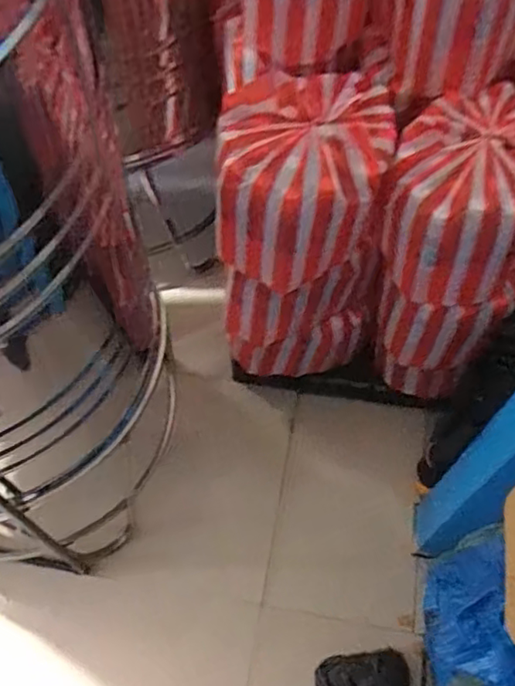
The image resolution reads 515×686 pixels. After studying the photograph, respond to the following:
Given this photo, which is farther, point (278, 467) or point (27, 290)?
point (278, 467)

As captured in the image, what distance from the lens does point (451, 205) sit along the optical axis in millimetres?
1085

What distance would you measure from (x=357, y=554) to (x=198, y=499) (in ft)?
1.407

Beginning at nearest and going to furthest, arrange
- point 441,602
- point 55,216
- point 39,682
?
point 55,216 → point 441,602 → point 39,682

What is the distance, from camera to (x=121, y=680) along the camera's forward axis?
1.313 m

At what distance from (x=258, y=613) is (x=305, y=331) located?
0.675 meters

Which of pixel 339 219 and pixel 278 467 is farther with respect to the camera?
pixel 278 467

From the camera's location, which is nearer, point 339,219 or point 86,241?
point 86,241

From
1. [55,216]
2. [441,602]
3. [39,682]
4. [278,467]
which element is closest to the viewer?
[55,216]

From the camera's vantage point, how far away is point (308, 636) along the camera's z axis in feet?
4.341

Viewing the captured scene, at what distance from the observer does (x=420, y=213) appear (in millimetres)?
1106

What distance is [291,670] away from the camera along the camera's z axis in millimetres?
1275

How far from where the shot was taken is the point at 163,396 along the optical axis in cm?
161.3

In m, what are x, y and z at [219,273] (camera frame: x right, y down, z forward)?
(-0.111, -0.175, 1.875)

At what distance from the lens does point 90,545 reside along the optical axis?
55.49 inches

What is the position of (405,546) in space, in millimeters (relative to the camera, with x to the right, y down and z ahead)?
(364, 506, 1432)

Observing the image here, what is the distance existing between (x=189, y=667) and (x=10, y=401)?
0.745 metres

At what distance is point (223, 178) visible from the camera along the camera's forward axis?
113.8 cm

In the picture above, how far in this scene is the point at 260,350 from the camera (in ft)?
4.713

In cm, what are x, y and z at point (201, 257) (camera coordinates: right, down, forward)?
(-16.2, -22.0, 187.2)

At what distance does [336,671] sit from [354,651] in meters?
0.065

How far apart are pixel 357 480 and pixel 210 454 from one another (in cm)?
38.8

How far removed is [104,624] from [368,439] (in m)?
0.814
